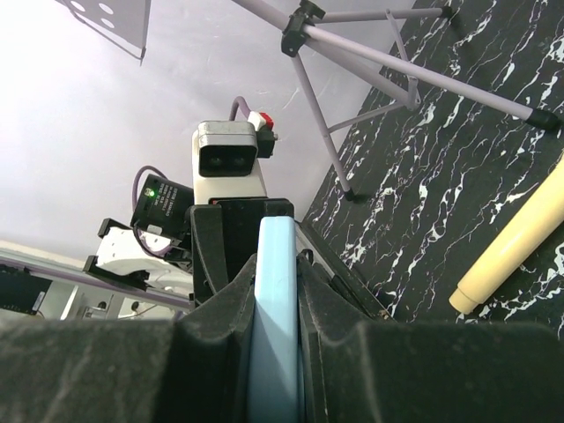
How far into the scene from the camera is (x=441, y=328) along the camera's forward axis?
0.114 ft

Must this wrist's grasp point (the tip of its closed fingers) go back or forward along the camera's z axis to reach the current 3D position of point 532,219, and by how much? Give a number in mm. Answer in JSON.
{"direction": "forward", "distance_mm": 179}

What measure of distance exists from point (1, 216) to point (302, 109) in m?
0.696

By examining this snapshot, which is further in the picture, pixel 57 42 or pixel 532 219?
pixel 57 42

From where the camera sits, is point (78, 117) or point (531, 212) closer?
point (531, 212)

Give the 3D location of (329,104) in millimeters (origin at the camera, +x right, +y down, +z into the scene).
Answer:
(108, -256, 800)

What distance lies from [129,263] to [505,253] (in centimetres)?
46.9

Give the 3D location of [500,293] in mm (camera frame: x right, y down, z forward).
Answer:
(232, 83, 364)

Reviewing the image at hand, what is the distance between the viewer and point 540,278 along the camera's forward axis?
1.095ft

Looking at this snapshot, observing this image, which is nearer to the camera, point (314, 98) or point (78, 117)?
point (314, 98)

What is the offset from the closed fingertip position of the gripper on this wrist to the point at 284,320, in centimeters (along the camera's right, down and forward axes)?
(0.2, 0.7, -6.1)

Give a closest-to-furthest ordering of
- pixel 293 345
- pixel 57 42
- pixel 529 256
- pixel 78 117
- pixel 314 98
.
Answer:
1. pixel 293 345
2. pixel 529 256
3. pixel 314 98
4. pixel 57 42
5. pixel 78 117

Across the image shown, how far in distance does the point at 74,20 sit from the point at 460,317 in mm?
797

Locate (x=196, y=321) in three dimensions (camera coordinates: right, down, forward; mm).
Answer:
(-20, 24, 79)

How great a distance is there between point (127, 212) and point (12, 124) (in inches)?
10.75

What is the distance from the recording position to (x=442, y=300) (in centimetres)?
42.3

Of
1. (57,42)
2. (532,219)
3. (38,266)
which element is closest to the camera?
(532,219)

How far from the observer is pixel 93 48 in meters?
0.658

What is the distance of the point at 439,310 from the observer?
423 millimetres

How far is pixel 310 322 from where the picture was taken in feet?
0.264

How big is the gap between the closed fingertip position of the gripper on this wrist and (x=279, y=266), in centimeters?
4.8

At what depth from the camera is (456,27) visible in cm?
57.8

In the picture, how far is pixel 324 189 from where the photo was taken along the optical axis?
2.623 ft

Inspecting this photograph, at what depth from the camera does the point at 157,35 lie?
2.215ft

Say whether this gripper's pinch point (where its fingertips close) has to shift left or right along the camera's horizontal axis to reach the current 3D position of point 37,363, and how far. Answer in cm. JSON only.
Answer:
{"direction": "left", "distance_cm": 2.1}

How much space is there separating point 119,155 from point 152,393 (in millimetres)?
796

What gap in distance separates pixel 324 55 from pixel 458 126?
219 mm
